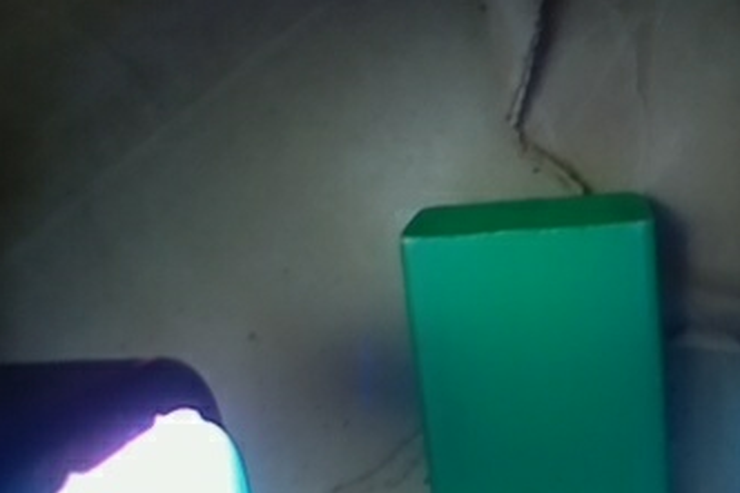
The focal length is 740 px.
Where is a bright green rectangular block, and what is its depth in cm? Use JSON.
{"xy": [536, 322], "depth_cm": 8.8}
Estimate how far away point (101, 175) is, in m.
0.11
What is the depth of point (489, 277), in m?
0.09
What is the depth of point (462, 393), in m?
0.09
